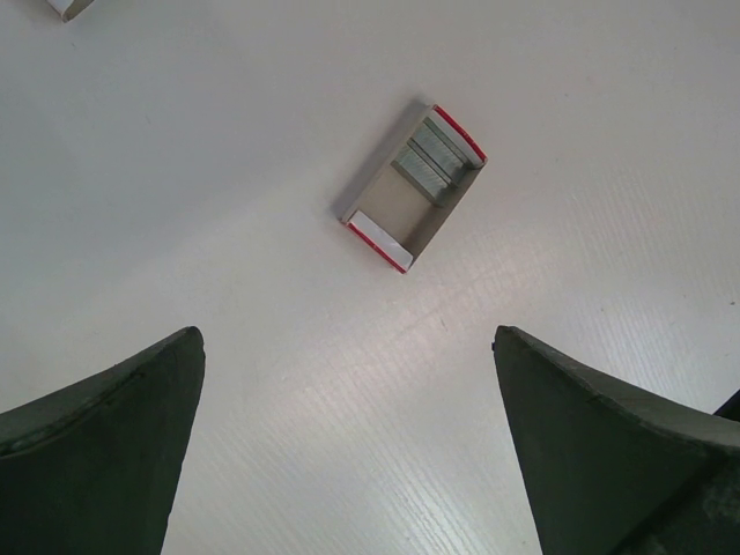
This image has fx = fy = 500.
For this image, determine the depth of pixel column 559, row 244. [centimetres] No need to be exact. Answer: 28
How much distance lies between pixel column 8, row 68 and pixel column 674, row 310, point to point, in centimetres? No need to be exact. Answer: 37
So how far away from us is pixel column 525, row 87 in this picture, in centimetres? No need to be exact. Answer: 25
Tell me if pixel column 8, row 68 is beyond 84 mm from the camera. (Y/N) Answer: Y
